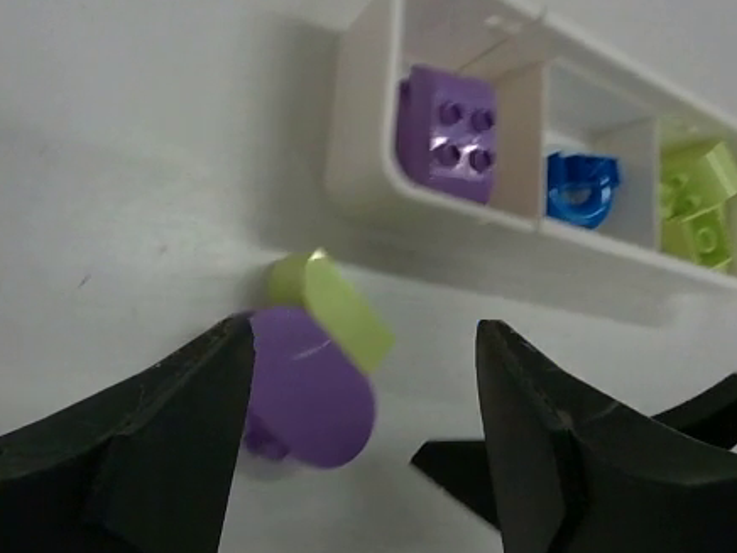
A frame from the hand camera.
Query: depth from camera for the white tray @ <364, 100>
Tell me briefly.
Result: About 244 mm.
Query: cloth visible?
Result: no
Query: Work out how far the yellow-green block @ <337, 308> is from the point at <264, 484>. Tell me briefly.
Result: approx 72 mm
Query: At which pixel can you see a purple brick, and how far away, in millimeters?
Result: <455, 134>, 260 mm
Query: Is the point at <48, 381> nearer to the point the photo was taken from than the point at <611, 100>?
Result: yes
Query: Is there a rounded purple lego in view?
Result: yes
